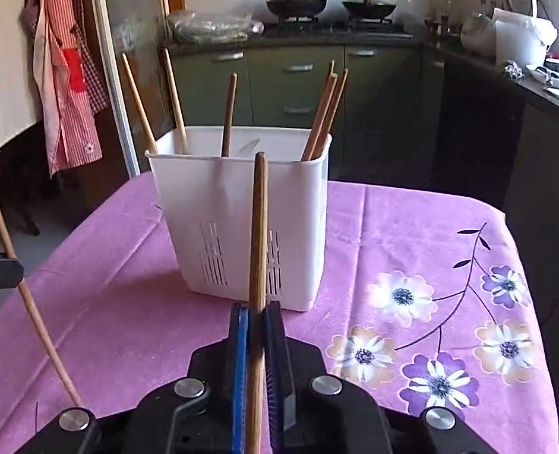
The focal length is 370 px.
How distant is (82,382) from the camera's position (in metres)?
0.273

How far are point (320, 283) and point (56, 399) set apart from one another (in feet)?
0.930

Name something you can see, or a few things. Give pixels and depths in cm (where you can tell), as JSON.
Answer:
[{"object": "white slotted utensil holder", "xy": [247, 217]}, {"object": "apron", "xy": [63, 69], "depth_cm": 102.0}]

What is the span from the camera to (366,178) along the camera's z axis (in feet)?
6.483

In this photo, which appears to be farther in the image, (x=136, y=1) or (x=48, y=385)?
(x=136, y=1)

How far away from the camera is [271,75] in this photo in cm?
168.2

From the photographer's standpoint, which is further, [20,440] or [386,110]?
[386,110]

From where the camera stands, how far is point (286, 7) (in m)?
1.638

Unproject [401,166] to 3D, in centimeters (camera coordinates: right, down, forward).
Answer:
(69.1, -33.8, 197.4)

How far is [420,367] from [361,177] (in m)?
1.811

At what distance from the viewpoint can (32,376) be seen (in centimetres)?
27.2

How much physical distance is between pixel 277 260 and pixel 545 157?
0.899 meters

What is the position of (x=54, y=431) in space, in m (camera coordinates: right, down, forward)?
(-0.046, 0.044, 0.057)

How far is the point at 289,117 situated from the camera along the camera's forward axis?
1820 mm

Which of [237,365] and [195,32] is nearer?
[237,365]

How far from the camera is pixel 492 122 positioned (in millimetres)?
1054

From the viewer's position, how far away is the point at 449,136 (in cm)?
143.3

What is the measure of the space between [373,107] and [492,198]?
0.858 meters
